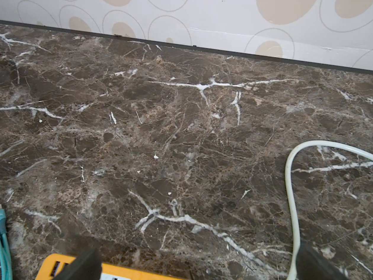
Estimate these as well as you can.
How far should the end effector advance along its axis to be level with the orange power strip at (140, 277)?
roughly 59 millimetres
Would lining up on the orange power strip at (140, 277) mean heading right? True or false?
false
